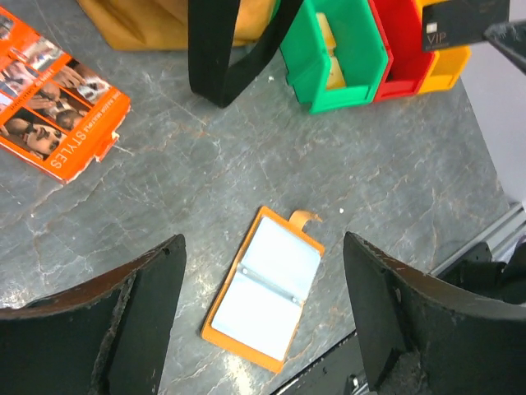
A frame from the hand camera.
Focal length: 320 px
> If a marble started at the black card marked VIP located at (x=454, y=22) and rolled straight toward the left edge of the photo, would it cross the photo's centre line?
Yes
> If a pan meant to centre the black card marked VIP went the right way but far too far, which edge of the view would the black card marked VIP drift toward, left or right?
Left
